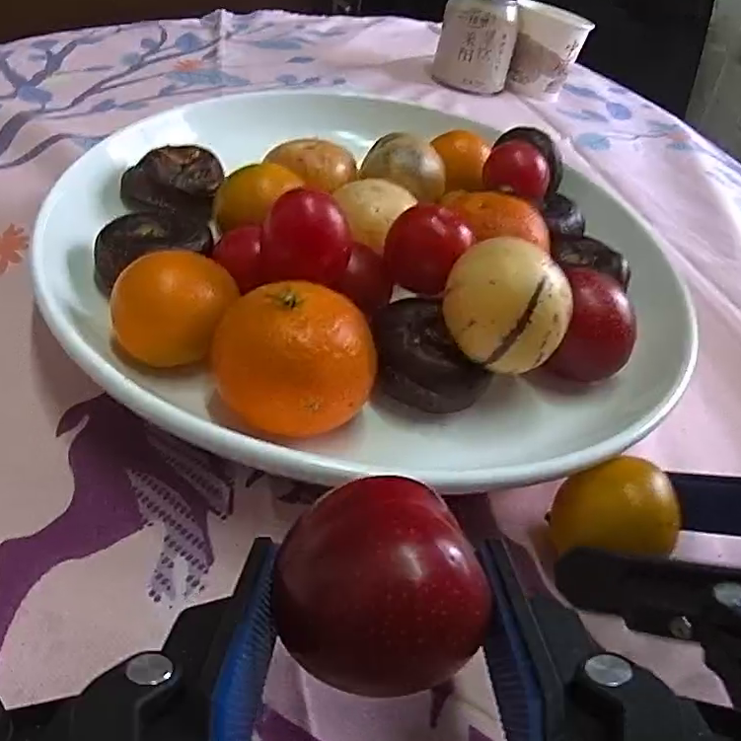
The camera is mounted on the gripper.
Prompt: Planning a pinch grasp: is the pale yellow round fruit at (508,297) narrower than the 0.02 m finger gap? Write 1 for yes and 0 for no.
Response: 0

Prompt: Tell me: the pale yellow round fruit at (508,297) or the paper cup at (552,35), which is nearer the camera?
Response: the pale yellow round fruit

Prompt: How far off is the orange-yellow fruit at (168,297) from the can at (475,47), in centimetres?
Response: 40.9 cm

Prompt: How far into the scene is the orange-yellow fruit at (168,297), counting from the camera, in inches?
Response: 6.4 in

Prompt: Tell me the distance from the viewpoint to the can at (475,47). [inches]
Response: 17.2 in

